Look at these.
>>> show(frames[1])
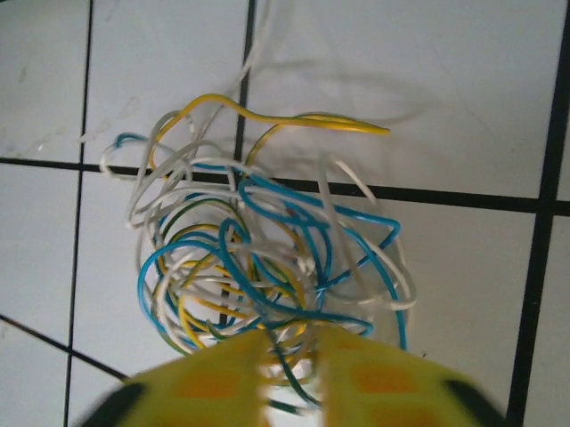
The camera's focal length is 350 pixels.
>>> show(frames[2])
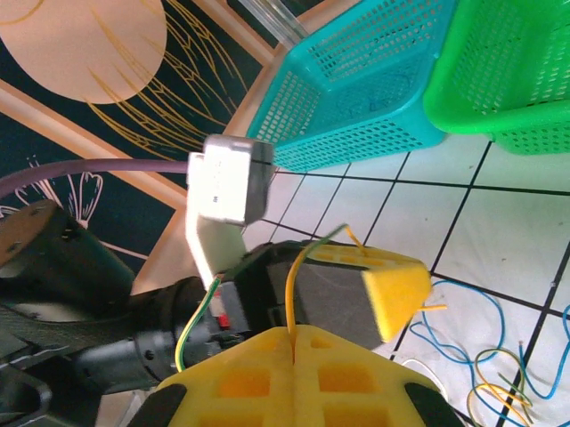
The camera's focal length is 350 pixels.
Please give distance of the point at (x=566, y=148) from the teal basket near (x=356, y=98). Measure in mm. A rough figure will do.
364
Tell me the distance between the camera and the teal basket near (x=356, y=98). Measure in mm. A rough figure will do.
605
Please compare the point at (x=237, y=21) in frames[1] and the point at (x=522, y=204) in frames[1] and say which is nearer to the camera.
point at (x=522, y=204) in frames[1]
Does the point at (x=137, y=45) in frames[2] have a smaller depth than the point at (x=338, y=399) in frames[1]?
No
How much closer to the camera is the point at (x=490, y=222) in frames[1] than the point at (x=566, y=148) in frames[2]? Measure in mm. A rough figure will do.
195
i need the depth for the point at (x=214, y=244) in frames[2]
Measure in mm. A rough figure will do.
178
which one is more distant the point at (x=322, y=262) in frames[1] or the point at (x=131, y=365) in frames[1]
point at (x=131, y=365) in frames[1]
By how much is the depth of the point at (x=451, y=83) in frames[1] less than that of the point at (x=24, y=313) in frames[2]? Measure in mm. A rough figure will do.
50
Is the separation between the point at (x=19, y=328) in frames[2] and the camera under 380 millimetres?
Yes
